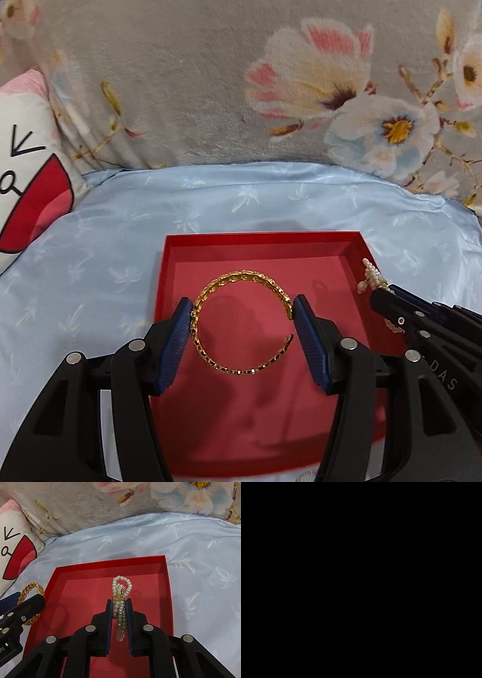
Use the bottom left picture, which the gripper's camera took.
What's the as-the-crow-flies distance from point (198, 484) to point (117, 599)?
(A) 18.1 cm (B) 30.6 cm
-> B
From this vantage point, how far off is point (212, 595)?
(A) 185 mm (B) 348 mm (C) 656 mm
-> A
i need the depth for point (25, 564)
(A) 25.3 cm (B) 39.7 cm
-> B
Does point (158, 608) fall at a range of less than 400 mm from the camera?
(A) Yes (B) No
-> A
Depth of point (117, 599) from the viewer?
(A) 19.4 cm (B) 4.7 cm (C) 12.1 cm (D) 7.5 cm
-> C
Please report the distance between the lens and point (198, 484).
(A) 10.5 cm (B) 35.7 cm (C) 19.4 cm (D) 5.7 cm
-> C
